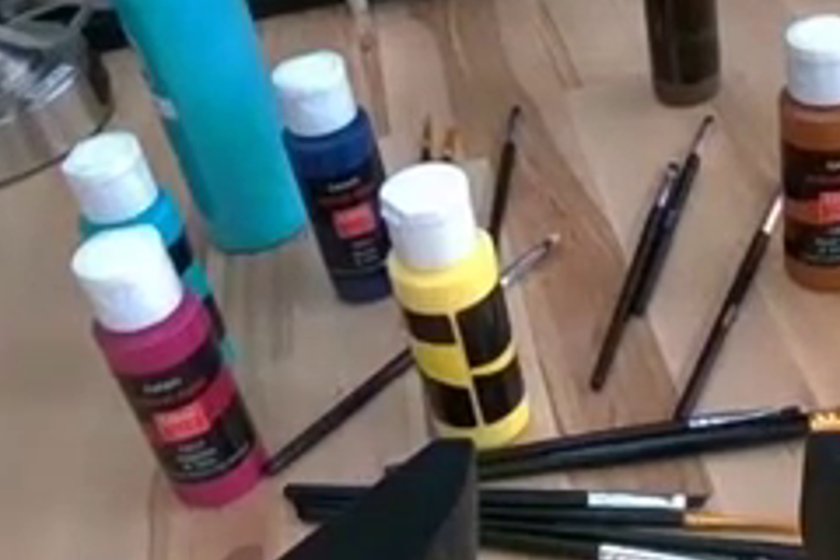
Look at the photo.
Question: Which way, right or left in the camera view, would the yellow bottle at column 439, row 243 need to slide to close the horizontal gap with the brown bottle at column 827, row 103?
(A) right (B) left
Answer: (A) right

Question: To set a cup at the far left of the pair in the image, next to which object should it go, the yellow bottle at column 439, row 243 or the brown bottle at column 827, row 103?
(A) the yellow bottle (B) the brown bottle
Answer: (A) the yellow bottle

